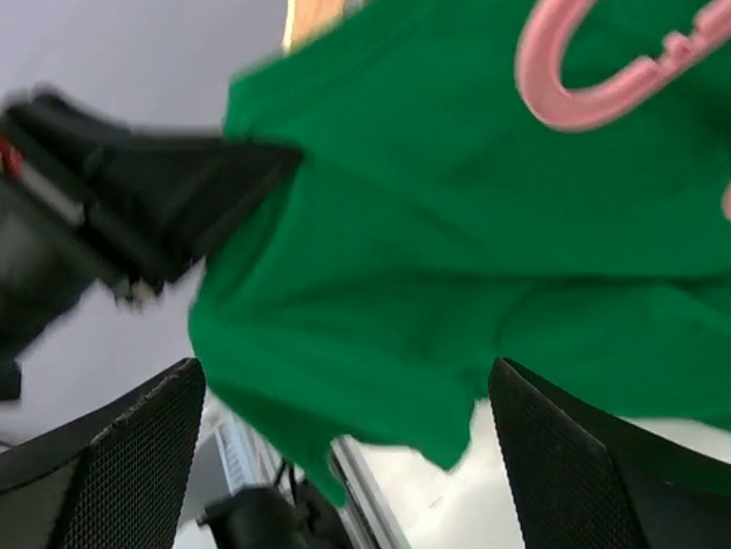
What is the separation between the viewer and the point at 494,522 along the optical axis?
492 millimetres

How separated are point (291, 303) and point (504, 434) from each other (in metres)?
0.175

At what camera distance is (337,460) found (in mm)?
621

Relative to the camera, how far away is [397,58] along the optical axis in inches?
10.14

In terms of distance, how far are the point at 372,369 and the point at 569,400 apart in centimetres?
21.4

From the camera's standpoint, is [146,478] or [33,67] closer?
[146,478]

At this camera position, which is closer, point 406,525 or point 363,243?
point 363,243

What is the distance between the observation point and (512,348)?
35.3 centimetres

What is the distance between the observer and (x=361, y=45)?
252 millimetres

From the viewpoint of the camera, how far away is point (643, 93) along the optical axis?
0.905 ft

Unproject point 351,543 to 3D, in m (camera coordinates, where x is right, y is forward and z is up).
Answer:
(-0.014, 0.561, -0.264)

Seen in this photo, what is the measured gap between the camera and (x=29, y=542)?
0.068 metres

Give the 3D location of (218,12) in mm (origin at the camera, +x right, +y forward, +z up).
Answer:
(-130, 518, 231)

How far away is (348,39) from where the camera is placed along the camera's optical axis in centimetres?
24.9

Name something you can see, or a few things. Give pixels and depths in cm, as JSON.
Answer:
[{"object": "t-shirt", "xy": [494, 231], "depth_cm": 30.6}]

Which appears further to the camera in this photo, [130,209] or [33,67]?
[33,67]

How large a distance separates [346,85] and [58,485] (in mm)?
216

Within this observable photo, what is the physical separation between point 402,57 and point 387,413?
188mm
